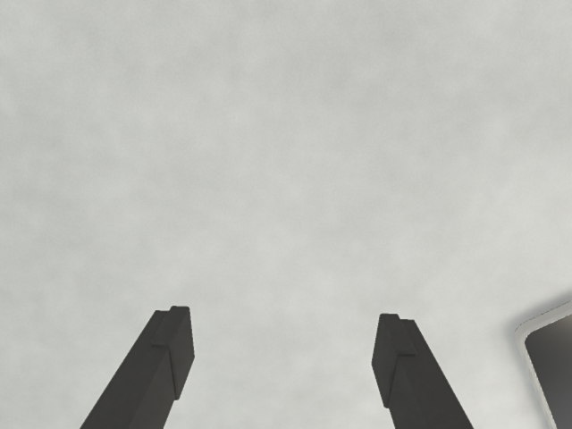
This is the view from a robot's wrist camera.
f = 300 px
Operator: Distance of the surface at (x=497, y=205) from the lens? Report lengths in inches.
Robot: 6.9 inches.
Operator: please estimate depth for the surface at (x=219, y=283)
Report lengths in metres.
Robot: 0.184 metres.
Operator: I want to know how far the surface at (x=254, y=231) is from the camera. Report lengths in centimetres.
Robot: 17.4 centimetres.
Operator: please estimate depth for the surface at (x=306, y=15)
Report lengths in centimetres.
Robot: 13.8 centimetres.
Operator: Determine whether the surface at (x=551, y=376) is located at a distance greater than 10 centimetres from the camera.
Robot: Yes.
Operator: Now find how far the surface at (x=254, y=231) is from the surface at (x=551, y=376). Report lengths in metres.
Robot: 0.233 metres.
